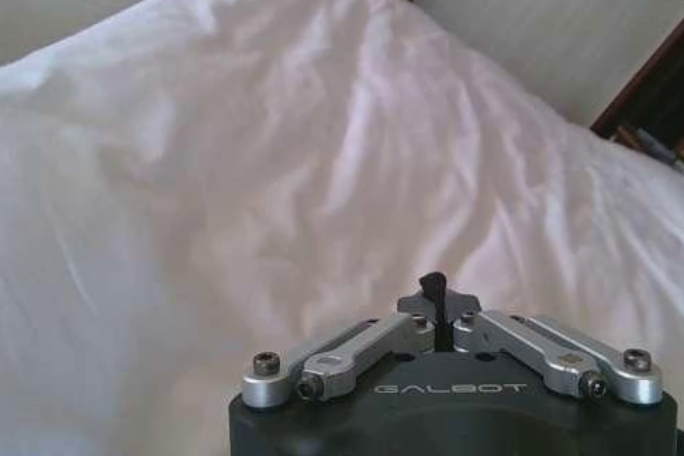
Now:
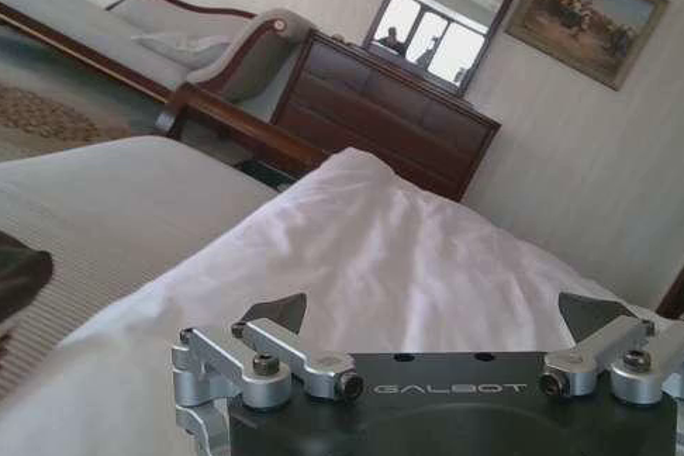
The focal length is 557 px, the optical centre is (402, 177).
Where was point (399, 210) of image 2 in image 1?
[345, 1]
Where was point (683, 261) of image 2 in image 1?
[621, 86]
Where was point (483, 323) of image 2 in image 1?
[429, 128]
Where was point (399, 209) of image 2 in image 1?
[345, 0]
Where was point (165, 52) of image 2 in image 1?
out of view
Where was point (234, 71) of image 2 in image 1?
out of view
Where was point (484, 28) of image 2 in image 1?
out of view
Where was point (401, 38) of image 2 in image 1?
out of view
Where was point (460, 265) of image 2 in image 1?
[408, 66]
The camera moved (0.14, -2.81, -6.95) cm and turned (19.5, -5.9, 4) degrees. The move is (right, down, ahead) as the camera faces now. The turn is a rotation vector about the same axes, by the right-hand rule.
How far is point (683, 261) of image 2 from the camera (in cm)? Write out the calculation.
Same point in image 1: (621, 86)
Lens distortion: small
With the camera's turn undone = (621, 86) rotated by (-19.5, 5.9, -4) degrees = (690, 260)
Shift in x = 690 - 683 = 7 px, too small to triangulate
Estimated depth: about 357.3 cm
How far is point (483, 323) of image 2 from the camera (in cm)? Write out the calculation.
Same point in image 1: (429, 128)
Lens distortion: small
With the camera's turn undone = (429, 128) rotated by (-19.5, 5.9, -4) degrees = (492, 317)
Shift in x = 492 - 483 = 9 px, too small to triangulate
Estimated depth: about 80.8 cm
